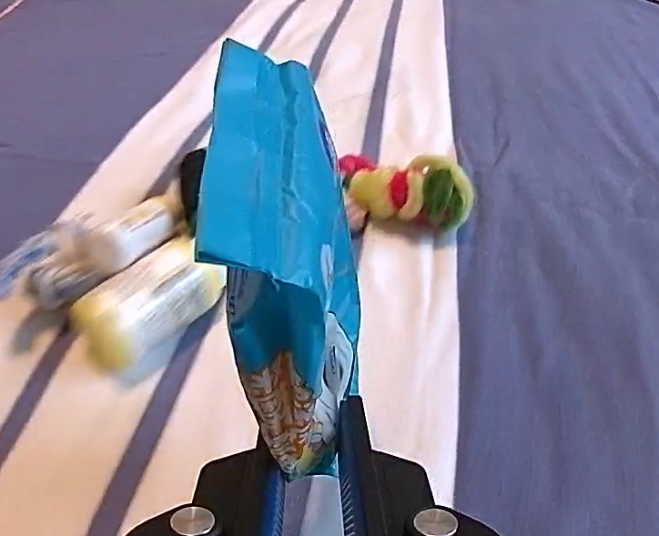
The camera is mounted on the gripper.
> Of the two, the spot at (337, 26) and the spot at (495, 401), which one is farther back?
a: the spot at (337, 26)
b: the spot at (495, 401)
a
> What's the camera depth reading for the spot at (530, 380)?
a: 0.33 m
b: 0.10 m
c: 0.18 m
c
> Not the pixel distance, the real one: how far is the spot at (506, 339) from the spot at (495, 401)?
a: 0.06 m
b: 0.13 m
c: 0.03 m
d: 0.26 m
c
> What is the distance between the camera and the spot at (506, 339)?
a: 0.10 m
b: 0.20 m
b
